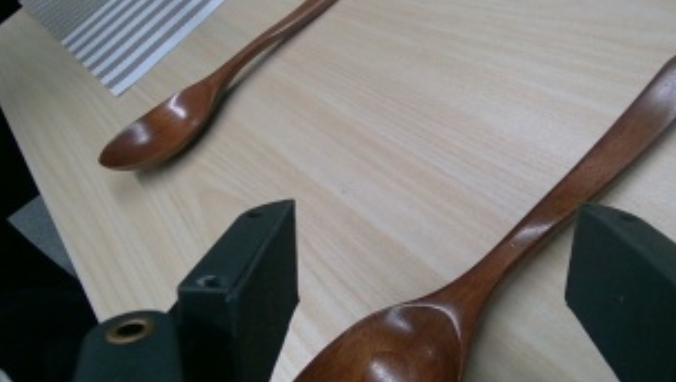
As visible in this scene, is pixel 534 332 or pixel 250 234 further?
pixel 534 332

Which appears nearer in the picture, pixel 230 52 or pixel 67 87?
pixel 230 52

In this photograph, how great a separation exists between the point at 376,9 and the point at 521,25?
0.082 meters

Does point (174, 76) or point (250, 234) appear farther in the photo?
point (174, 76)

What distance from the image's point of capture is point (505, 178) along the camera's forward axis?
0.163 metres

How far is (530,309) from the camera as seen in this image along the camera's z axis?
135 mm

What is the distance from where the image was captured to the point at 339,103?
22.4 cm

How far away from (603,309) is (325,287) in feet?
0.341

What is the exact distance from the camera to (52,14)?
1.571 feet

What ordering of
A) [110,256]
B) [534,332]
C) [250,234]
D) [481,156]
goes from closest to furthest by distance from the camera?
[250,234] < [534,332] < [481,156] < [110,256]

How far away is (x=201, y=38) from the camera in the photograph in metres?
0.320

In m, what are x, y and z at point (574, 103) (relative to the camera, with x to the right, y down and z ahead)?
(0.085, -0.032, 0.167)

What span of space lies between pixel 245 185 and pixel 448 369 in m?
0.128

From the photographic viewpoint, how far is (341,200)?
0.626 ft

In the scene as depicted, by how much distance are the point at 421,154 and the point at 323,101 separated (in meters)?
0.065

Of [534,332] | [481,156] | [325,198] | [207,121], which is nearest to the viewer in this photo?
[534,332]

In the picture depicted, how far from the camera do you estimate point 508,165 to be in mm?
165

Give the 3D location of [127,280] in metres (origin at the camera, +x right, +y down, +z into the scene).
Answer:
(-0.091, 0.040, 0.221)

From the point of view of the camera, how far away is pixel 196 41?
1.053 feet

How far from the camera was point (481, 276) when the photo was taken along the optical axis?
0.136 metres

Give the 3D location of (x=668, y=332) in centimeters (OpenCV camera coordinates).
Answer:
(4.8, 2.0, 6.5)

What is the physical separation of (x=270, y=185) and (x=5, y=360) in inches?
9.46

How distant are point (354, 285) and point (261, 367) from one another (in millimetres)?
90
